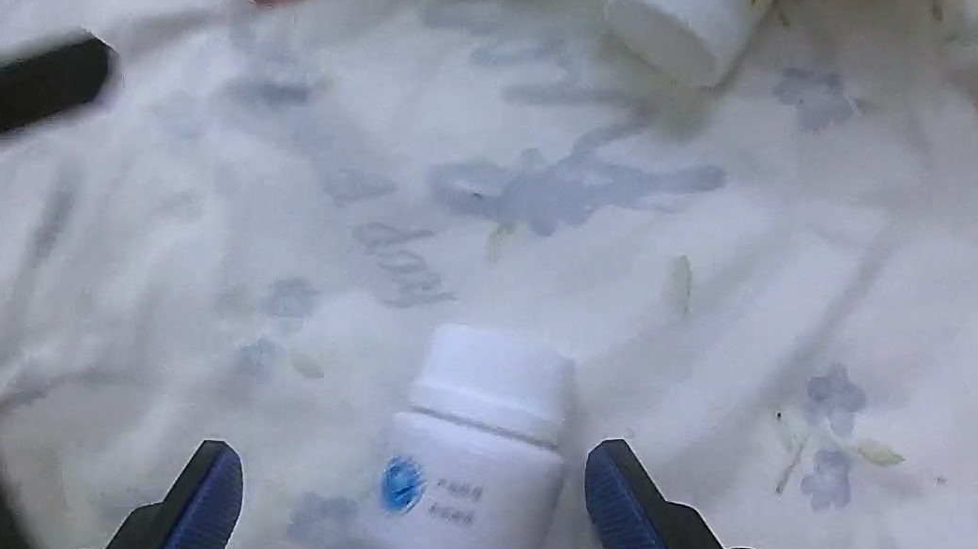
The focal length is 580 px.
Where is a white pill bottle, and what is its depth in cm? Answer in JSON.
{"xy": [472, 479], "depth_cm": 10.4}
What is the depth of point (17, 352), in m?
0.216
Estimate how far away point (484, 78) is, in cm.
15.4
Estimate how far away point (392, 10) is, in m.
0.170
